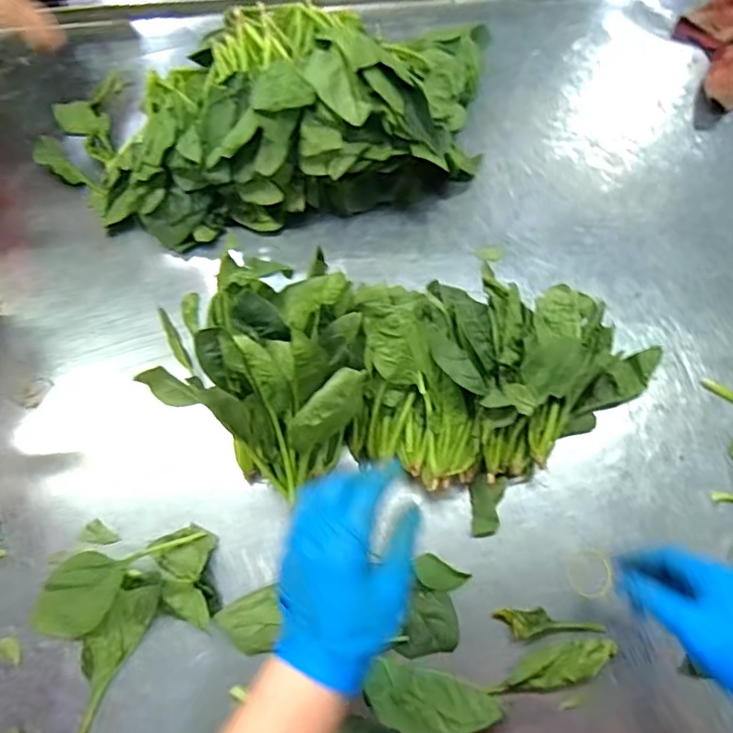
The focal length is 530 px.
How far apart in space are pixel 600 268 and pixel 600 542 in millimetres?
328

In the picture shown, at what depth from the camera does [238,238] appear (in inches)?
27.09

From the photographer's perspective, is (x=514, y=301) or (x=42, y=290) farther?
(x=42, y=290)

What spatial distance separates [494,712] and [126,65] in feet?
3.268

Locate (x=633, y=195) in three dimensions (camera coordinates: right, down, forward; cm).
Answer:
(34.6, -22.1, 68.9)

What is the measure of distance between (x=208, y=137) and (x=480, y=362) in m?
0.423

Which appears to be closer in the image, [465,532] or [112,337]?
[465,532]

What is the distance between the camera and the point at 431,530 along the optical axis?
1.755ft

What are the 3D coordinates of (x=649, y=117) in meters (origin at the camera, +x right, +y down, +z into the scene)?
(0.391, -0.344, 0.736)

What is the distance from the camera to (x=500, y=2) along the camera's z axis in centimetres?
84.0

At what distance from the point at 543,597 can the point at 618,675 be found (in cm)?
9.0

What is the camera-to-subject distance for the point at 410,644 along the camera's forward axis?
49.7 centimetres

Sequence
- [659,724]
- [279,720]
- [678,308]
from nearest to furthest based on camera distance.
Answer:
1. [279,720]
2. [659,724]
3. [678,308]

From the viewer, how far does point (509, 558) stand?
52.9 centimetres

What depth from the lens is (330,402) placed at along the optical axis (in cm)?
42.7

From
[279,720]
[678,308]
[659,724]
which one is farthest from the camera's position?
[678,308]

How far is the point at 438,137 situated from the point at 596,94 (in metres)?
0.310

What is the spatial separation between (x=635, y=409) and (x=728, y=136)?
0.429m

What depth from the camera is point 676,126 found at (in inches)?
28.54

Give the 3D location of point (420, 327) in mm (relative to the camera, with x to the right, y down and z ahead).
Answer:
(51, -37, 500)

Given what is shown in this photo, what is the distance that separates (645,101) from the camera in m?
0.750

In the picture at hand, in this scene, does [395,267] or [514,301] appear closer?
[514,301]

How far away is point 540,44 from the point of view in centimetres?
82.1
